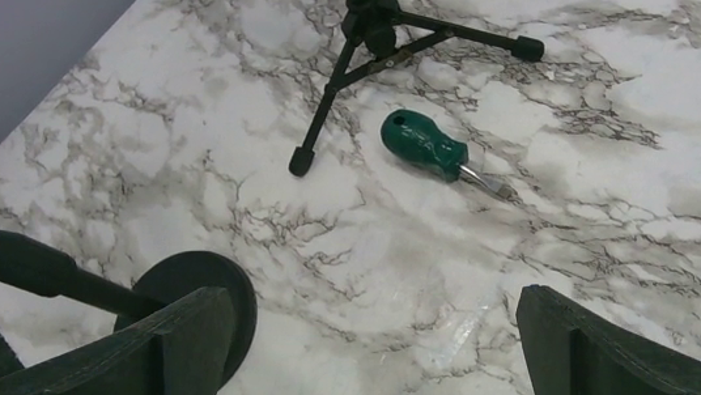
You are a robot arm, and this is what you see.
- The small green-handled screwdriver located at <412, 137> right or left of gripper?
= right
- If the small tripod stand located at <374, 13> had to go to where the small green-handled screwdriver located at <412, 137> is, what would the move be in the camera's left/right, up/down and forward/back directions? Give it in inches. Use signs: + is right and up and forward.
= 1, -3, 0
